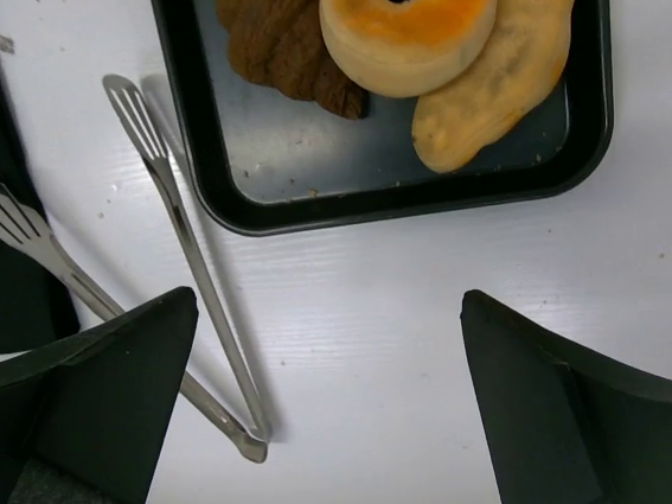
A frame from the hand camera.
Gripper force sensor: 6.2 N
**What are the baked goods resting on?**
A black tray

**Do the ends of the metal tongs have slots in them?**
Yes, the tongs have slotted ends.

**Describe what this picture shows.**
A robot gripper's dark fingers are over a white table with metal tongs and a dark tray holding three bread or pastry items.

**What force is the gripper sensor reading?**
6.2 N

**Which one is more distant from the lens: the point at pixel [408, 6] or the black tray at pixel [311, 154]? Reply in plain English.**
The black tray, by depth.

**What's the depth to the spot at [624, 128]? Reply in plain English.**
259 millimetres.

